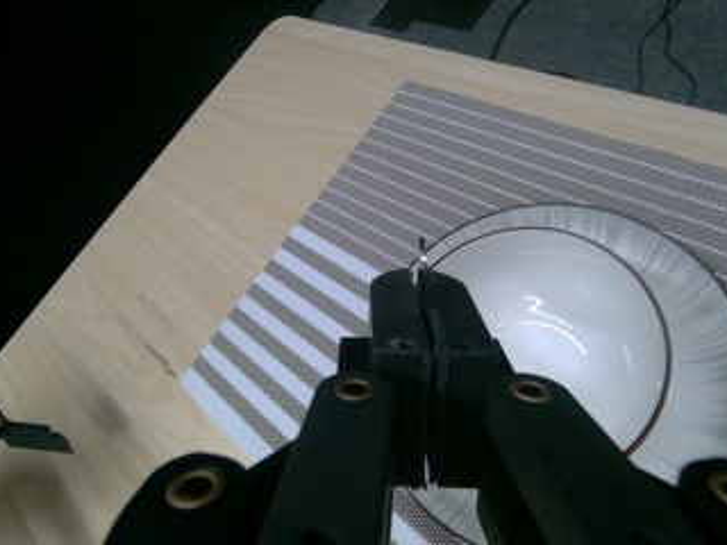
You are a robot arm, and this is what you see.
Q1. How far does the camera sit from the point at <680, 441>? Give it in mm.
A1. 225 millimeters

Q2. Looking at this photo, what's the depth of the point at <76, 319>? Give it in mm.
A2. 453 millimeters

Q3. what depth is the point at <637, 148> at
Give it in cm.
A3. 30.5 centimeters

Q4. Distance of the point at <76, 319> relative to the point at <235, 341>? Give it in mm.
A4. 190 millimeters

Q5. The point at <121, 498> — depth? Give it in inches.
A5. 13.8 inches

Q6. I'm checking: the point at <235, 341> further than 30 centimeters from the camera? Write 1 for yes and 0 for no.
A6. 1

